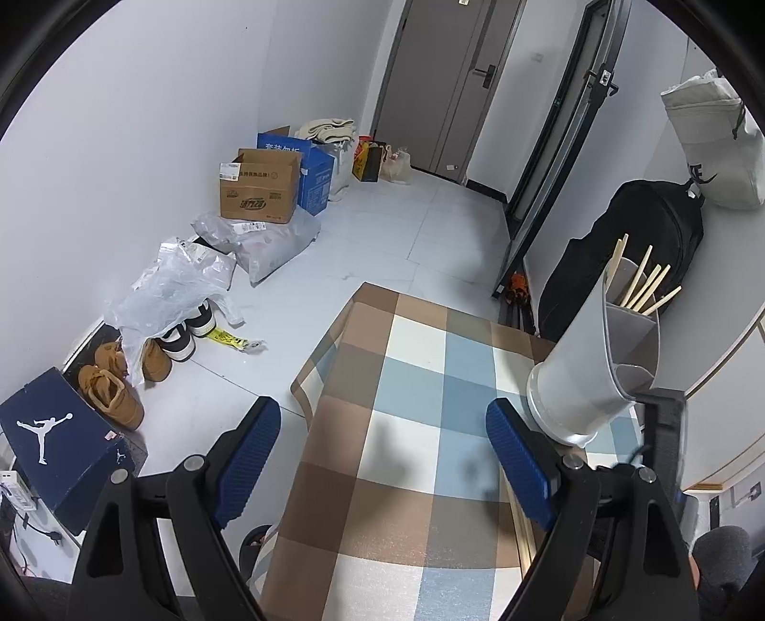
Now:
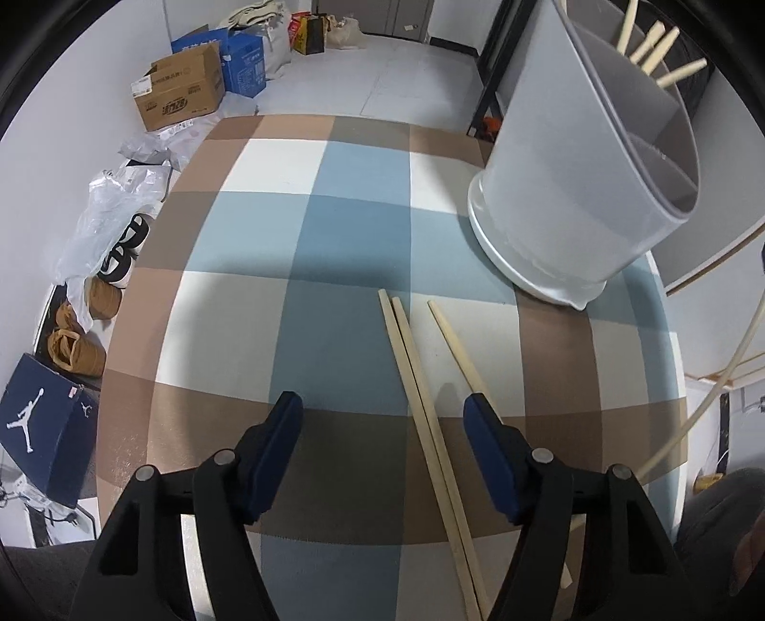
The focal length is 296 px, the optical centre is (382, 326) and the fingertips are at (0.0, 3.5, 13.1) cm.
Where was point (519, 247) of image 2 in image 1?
[555, 417]
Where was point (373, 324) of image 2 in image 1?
[485, 456]
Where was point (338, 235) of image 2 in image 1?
[463, 406]
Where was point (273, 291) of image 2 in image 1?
[432, 433]
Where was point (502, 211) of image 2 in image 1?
[548, 397]
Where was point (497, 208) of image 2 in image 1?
[544, 394]
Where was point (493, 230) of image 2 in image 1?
[541, 406]
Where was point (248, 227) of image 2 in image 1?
[411, 390]
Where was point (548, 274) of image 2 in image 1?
[568, 432]
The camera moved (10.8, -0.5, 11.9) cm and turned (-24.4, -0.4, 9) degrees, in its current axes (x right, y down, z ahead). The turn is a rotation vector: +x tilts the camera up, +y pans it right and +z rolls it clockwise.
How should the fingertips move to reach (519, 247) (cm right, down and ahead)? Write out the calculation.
Same point in image 1: (555, 417)
Lens distortion: too large to triangulate
Depth ≈ 14.1 cm
Right of the camera ≈ 7.3 cm
Down from the camera ≈ -4.2 cm
Offset = (right, down, depth) - fingertips = (7.3, -4.2, 14.1) - (0.0, 3.5, 13.1) = (7.3, -7.7, 1.0) cm
Between the fingers? no
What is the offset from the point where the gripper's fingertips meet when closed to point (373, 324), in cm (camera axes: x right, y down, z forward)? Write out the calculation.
Same point in image 1: (485, 456)
Lens distortion: too large to triangulate
Depth ≈ 14.4 cm
Right of the camera = (x - centre x) × depth / focal length = (373 - 382) × 14.4 / 296 = -0.4 cm
Down from the camera = (y - centre y) × depth / focal length = (324 - 326) × 14.4 / 296 = -0.1 cm
Offset = (right, down, depth) - fingertips = (-0.4, -0.1, 14.4) - (0.0, 3.5, 13.1) = (-0.4, -3.6, 1.3) cm
Between the fingers? no
